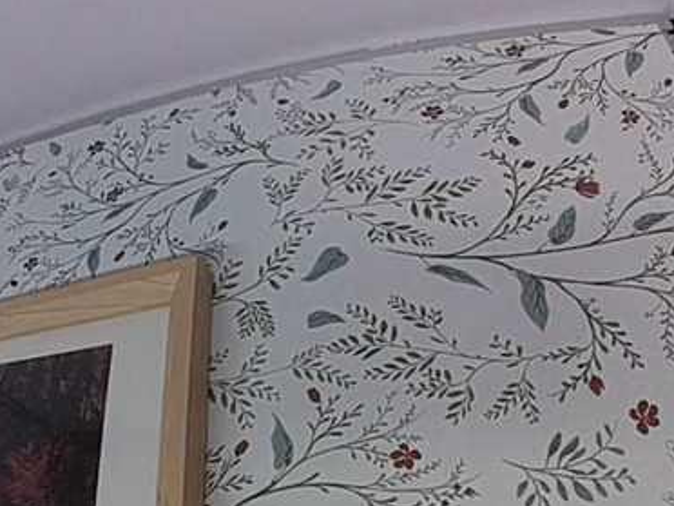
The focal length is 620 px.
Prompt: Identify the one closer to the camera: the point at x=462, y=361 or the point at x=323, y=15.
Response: the point at x=462, y=361

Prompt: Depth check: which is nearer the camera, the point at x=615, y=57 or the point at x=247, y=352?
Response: the point at x=247, y=352

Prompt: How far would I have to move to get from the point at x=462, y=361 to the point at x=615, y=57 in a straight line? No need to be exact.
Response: approx. 28 centimetres

